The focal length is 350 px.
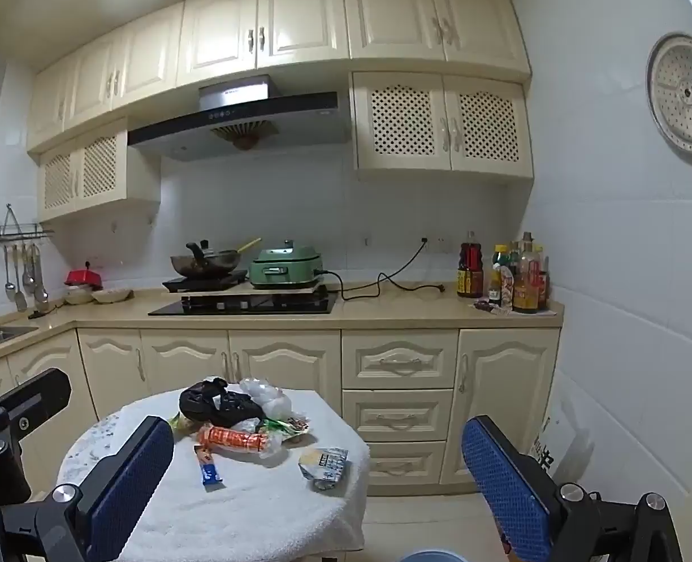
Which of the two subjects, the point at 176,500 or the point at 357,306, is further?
the point at 357,306

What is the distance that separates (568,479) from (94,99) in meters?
2.392

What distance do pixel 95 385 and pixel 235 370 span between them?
74.5 cm

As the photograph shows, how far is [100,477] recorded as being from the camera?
0.212 feet

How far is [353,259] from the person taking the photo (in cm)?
160.9

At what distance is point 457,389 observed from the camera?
42.98 inches

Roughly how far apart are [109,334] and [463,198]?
1659mm

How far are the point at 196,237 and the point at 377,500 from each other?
1484 mm

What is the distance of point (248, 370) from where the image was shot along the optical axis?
1133 millimetres

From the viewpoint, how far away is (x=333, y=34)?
3.584 feet

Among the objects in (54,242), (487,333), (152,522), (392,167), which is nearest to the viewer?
(152,522)

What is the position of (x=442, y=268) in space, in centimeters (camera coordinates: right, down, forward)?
(45.0, -6.5, 158.5)

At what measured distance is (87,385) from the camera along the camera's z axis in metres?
1.254

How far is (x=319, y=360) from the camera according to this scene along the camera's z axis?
1111 millimetres

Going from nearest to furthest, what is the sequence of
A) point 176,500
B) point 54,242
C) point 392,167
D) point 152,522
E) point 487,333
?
point 152,522 → point 176,500 → point 487,333 → point 392,167 → point 54,242

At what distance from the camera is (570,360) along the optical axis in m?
0.960

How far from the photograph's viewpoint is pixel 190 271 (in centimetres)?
125.6

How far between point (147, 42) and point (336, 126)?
996 mm

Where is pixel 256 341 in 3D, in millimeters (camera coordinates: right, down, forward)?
(-297, 198, 1117)

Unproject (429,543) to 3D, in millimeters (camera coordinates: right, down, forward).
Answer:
(318, 893, 930)

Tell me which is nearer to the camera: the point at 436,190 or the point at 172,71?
the point at 172,71

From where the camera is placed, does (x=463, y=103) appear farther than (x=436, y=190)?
No

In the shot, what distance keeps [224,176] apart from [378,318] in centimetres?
107.6
